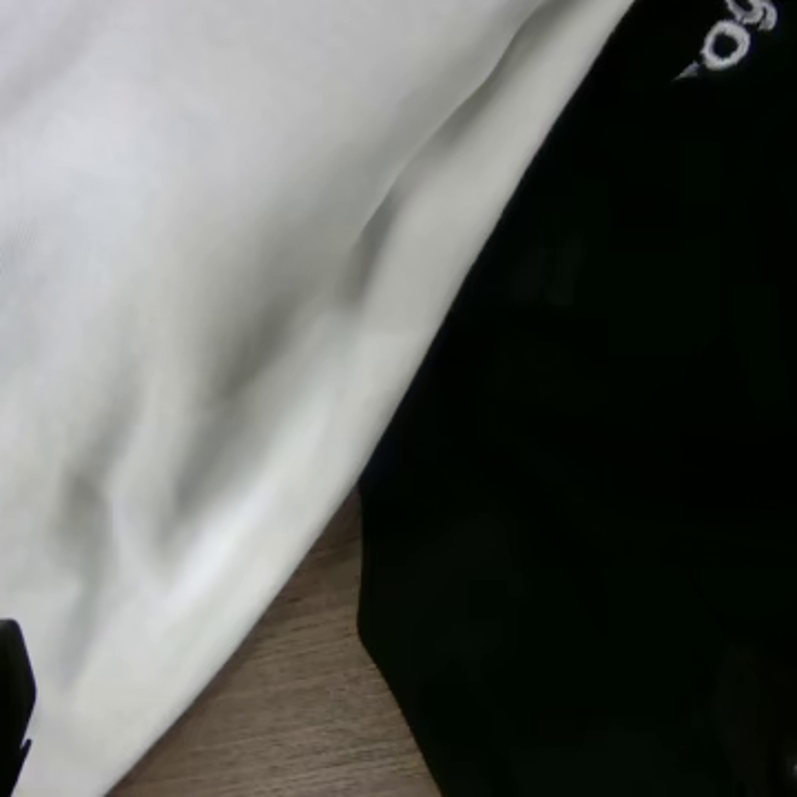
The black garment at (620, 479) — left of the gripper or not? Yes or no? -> No
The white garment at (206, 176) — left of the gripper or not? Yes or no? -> Yes
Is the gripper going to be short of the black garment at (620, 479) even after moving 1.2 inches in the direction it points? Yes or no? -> Yes
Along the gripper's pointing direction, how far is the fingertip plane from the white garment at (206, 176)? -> About 4.0 inches
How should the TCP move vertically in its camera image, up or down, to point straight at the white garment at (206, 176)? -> Up
